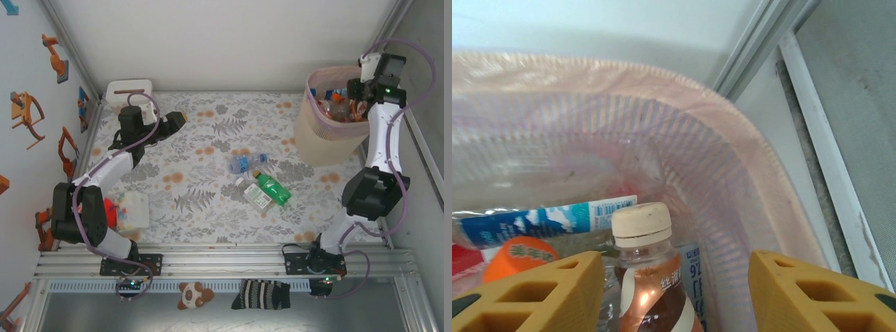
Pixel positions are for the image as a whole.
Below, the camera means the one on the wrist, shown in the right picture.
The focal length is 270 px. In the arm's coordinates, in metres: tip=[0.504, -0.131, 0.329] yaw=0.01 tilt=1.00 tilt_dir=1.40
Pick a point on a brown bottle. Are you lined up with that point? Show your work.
Brown bottle: pixel (649, 283)
Spot straight below the gripper: (649, 281)
Offset right in the picture ≈ 0.001 m
Offset up in the picture ≈ -0.001 m
Picture right, in the arm's axes = (cos(yaw), sin(yaw)) = (cos(0.01), sin(0.01)) = (1.000, 0.010)
Picture up, in the arm's axes = (-sin(yaw), cos(yaw)) = (-0.010, 1.000)
Move = offset right · picture right + offset up · picture up = 0.001 · (1.000, 0.010) + (-0.001) · (-0.010, 1.000) = (0.001, -0.001) m
Target = tip + move = (0.504, -0.131) + (0.001, -0.001) = (0.505, -0.132) m
Length of the move = √(0.001² + (-0.001)²) = 0.001 m
Lined up (within 0.02 m)? 0.001 < 0.02, so yes
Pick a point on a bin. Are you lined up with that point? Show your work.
Bin: pixel (743, 186)
Spot straight below the gripper: (649, 281)
Offset right in the picture ≈ 0.046 m
Offset up in the picture ≈ 0.047 m
Picture right, in the arm's axes = (cos(yaw), sin(yaw)) = (cos(0.01), sin(0.01)) = (1.000, 0.010)
Picture up, in the arm's axes = (-sin(yaw), cos(yaw)) = (-0.010, 1.000)
Move = offset right · picture right + offset up · picture up = 0.046 · (1.000, 0.010) + 0.047 · (-0.010, 1.000) = (0.046, 0.047) m
Target = tip + move = (0.504, -0.131) + (0.046, 0.047) = (0.550, -0.084) m
Length of the move = √(0.046² + 0.047²) = 0.066 m
Lined up (within 0.02 m)? 0.066 ≥ 0.02, so no
